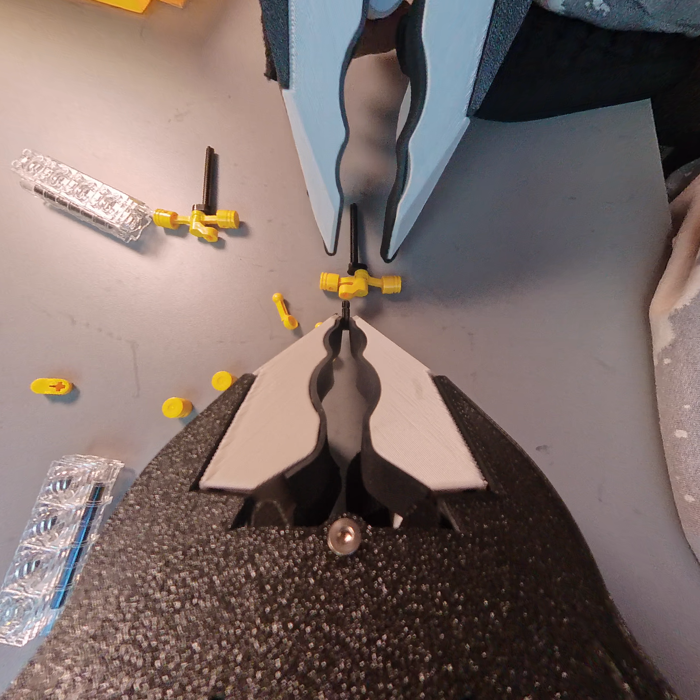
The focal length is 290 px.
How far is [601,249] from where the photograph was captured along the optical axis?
0.178m

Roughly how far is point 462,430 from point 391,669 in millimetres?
50

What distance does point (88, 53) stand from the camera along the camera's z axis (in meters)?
0.198

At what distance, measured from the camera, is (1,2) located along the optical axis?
205 mm

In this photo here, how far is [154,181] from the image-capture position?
0.179 m

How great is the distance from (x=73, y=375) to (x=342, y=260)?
155mm

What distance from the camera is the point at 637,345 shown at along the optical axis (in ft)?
0.541

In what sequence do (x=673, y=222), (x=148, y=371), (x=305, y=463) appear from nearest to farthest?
(x=305, y=463), (x=148, y=371), (x=673, y=222)

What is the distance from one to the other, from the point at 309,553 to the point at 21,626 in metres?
0.153

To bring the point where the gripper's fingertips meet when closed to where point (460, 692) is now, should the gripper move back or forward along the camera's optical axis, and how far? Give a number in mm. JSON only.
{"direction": "back", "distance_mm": 116}

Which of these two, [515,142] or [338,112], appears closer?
[338,112]

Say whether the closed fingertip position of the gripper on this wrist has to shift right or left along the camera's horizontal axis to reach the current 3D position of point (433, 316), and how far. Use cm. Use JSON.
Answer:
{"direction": "right", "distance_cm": 4.7}

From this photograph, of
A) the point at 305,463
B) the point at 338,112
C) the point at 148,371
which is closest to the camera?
the point at 305,463

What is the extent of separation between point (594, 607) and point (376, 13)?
0.203 metres

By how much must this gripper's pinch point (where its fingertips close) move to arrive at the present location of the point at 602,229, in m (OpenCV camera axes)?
(0.155, -0.060, 0.028)

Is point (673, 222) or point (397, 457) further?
point (673, 222)

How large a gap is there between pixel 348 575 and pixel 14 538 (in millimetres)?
185

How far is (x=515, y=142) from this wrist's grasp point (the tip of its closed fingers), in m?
0.168

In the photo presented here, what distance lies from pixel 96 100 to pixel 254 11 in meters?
0.127

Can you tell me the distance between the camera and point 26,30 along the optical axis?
201 millimetres

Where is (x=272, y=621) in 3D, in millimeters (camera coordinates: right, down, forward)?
(-11, 39, 42)

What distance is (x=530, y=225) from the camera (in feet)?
0.591

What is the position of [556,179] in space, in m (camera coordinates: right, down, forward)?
(0.132, -0.109, 0.188)

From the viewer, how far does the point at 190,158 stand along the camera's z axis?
184 mm

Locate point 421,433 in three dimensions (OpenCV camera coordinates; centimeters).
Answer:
(1.9, 2.2, 7.7)

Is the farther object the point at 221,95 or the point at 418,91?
the point at 221,95

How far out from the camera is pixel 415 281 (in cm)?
17.0
